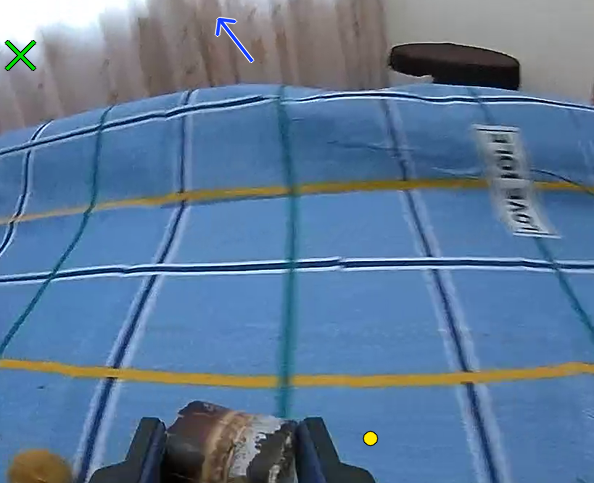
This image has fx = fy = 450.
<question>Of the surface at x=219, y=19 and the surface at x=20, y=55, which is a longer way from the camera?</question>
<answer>The surface at x=219, y=19, it's more distant.</answer>
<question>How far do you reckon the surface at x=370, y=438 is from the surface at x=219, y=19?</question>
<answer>Around 1.50 m, point to point.</answer>
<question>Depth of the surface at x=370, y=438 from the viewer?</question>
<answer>Around 0.15 m.</answer>
